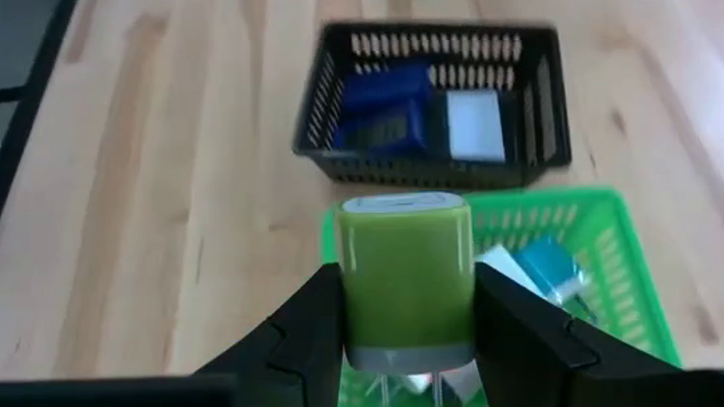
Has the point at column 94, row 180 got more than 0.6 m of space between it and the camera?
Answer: no
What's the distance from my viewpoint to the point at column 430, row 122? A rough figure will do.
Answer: Roughly 30 cm from the viewpoint.
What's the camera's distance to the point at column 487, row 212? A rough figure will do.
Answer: The point at column 487, row 212 sits about 23 cm away.
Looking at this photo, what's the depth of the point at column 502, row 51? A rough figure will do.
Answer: It's about 30 cm away.
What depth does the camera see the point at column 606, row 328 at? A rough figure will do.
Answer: Its depth is about 21 cm.
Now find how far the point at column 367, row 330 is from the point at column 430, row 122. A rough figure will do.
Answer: About 23 cm, straight-line.
